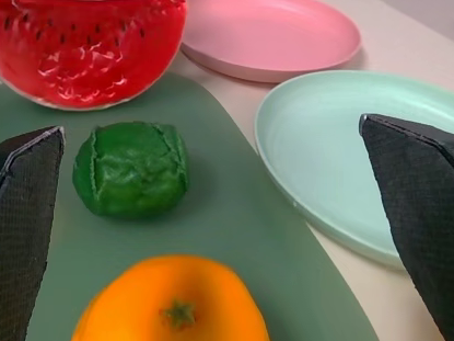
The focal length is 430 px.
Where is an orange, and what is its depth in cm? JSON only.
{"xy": [173, 334], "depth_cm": 14.0}
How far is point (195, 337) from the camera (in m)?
0.141
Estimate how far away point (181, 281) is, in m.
0.159
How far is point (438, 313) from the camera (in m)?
0.073
